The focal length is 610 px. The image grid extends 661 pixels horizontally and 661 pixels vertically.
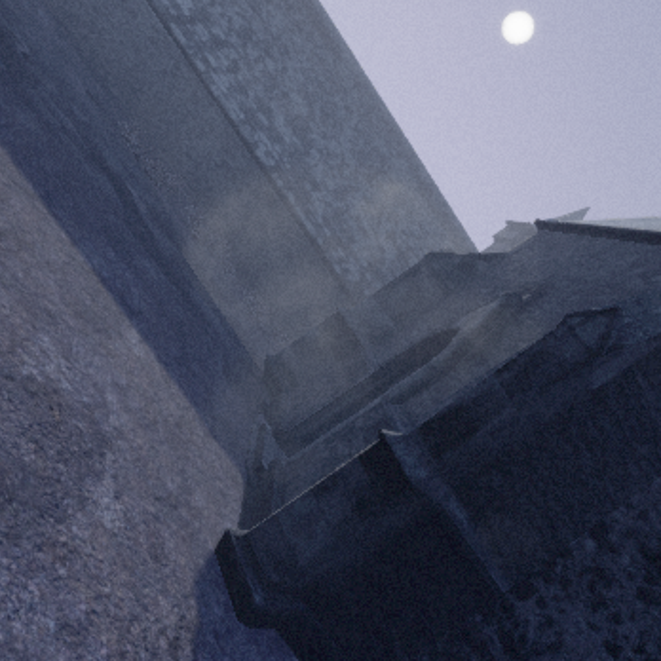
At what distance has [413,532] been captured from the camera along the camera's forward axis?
25.6 ft

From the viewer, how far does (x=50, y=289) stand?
750 centimetres

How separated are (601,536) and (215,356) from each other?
825 centimetres

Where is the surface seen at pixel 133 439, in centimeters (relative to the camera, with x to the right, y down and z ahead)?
(-218, 116, 727)

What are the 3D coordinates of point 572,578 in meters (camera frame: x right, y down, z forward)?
(2.25, 2.22, 5.84)

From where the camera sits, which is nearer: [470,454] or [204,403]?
[470,454]

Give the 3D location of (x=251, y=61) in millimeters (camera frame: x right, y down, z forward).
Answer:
(-2962, -10226, 21969)

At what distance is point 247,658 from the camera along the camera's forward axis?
6833 mm

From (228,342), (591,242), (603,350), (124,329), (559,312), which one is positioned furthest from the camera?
(228,342)

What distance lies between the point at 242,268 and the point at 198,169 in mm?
3783

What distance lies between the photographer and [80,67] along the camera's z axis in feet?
58.3

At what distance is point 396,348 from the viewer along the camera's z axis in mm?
13137

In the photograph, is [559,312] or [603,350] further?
[559,312]

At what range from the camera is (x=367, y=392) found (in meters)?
11.9

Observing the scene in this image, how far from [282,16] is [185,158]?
821 centimetres

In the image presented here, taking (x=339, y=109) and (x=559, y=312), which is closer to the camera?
(x=559, y=312)

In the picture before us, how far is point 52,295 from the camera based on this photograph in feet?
24.5

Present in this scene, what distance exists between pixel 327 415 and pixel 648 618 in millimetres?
7395

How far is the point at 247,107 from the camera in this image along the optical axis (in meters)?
21.2

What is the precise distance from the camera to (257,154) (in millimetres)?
20853

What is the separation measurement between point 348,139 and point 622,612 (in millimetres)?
21962

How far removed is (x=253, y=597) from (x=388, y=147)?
896 inches

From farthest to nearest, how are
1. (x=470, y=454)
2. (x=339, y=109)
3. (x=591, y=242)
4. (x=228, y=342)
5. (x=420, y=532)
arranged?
(x=339, y=109), (x=228, y=342), (x=591, y=242), (x=420, y=532), (x=470, y=454)
